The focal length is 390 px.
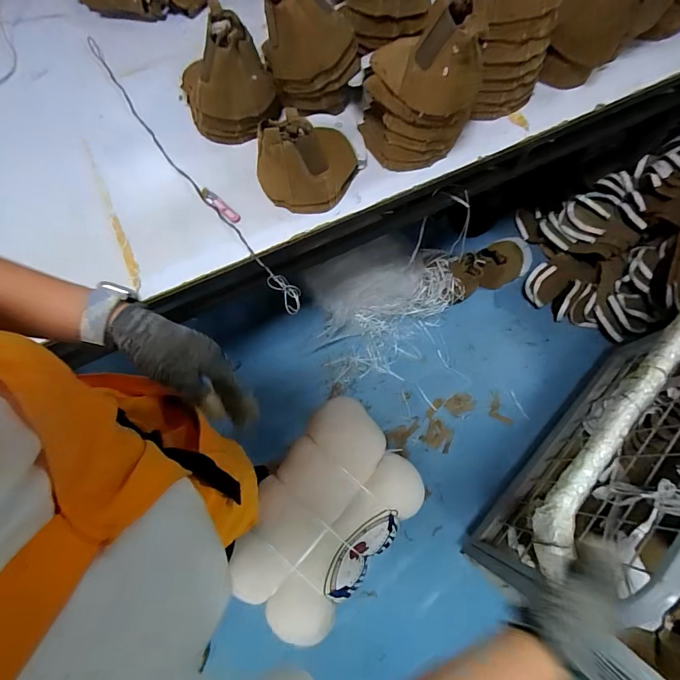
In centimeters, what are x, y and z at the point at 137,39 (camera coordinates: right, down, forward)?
(-50.0, -74.1, 96.8)

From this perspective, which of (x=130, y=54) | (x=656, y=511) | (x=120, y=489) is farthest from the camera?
(x=130, y=54)

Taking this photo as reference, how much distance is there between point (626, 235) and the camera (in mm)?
1484

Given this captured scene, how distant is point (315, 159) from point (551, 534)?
75.2 cm

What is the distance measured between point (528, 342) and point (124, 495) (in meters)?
1.60

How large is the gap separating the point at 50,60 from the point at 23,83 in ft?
0.28

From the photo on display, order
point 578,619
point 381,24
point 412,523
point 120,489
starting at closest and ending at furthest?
point 120,489 < point 578,619 < point 381,24 < point 412,523

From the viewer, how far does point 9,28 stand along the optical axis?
0.95 metres

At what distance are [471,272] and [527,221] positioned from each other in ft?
1.54

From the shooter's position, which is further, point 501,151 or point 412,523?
point 412,523

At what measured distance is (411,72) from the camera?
690mm

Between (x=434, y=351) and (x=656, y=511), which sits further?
(x=434, y=351)

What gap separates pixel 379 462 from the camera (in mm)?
924

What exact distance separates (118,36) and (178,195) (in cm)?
48.6

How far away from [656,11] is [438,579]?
1566 mm

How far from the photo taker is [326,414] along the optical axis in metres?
0.96

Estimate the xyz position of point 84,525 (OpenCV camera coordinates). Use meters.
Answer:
(-0.138, 0.101, 0.213)

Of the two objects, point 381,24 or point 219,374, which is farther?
point 381,24

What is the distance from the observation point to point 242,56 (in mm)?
706

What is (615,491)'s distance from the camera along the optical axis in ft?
2.52

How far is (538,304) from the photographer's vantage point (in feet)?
5.18

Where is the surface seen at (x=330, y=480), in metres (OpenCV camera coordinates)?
(-0.022, 0.328, 0.914)

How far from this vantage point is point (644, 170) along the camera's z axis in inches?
57.27
